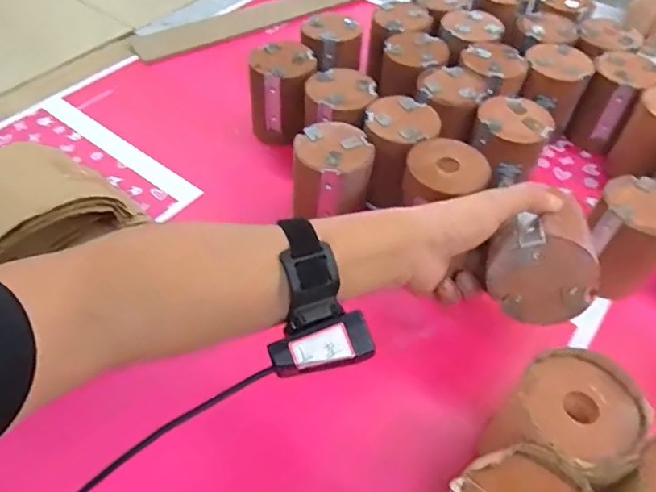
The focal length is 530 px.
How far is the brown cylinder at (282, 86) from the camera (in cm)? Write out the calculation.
Edge pixels: (280, 41), (286, 145)
Physical size ~ 12.9 cm
Size in the image = sqrt((286 - 280)**2 + (145 - 41)**2) = 104 px
Distance = focal length * physical size / size in the image = 530 * 12.9 / 104 = 65.7 cm
